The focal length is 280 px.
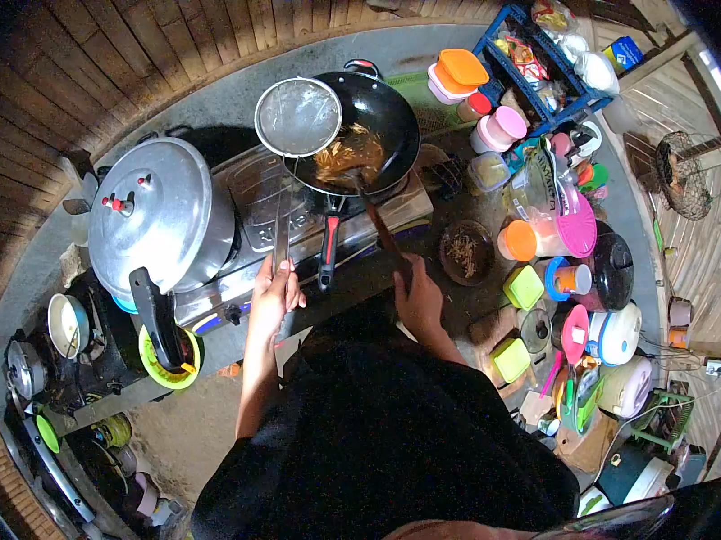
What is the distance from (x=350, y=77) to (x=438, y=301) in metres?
0.599

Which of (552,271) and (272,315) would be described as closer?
(272,315)

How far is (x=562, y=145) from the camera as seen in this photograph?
23.48 inches

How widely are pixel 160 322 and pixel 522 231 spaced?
36.35 inches

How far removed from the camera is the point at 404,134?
2.020ft

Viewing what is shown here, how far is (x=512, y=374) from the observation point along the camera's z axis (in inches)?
27.21

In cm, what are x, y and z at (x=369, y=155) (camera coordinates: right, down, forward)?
(2.2, -27.1, 61.3)

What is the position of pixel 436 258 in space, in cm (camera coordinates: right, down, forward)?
(21.5, -3.2, 76.5)

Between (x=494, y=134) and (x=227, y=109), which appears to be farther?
(x=494, y=134)

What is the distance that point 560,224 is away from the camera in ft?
2.046

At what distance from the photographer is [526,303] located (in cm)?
72.4

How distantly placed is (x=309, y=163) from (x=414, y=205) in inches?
10.70

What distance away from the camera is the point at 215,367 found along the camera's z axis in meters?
0.704

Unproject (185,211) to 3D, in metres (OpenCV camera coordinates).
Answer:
(-0.270, -0.094, 0.360)

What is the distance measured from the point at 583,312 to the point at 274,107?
1073mm

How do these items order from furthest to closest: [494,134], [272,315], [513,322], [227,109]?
[513,322]
[494,134]
[227,109]
[272,315]

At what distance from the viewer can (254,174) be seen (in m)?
0.609

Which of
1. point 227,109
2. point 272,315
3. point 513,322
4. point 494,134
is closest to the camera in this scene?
point 272,315

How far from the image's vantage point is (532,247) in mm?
740

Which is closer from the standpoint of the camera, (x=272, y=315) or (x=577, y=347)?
(x=272, y=315)

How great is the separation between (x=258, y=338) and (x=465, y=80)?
2.950 ft

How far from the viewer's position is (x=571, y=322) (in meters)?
0.738

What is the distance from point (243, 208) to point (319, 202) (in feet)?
0.593
